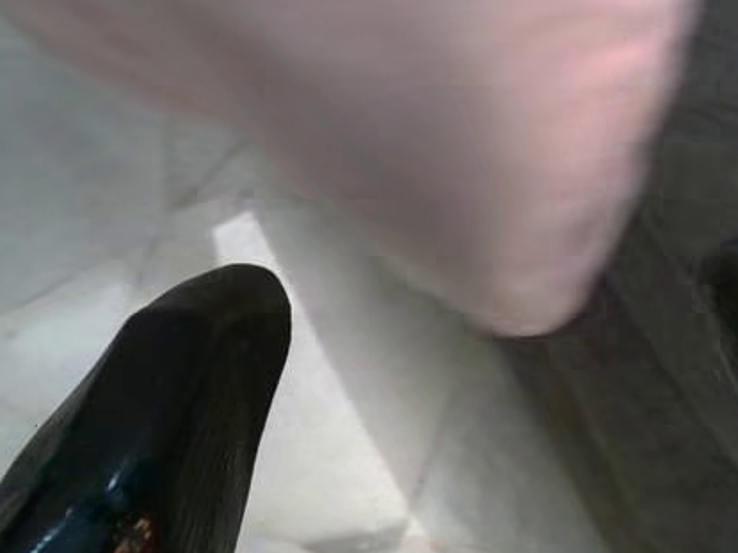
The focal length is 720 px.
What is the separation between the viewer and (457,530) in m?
0.71

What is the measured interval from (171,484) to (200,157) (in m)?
0.65

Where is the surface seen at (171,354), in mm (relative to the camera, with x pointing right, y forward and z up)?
(-18, 67, -7)

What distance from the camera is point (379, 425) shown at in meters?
0.69

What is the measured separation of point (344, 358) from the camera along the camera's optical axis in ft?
2.26

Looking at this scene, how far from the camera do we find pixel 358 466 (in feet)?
2.23

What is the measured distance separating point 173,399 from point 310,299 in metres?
0.62

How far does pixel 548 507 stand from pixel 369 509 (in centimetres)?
20.8

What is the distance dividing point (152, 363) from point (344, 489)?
638 millimetres

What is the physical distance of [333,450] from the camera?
675mm

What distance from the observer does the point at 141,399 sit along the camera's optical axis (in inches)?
2.47

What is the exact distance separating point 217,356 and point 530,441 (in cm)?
73.1

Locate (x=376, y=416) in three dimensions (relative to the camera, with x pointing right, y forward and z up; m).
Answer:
(0.007, 0.692, -0.135)

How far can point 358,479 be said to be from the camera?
68.0 centimetres

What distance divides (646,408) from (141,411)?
392 millimetres

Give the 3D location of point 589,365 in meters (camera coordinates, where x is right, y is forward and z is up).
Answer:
(0.133, 0.429, -0.053)

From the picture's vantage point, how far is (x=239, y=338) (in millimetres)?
75

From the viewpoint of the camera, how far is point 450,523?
2.326 ft
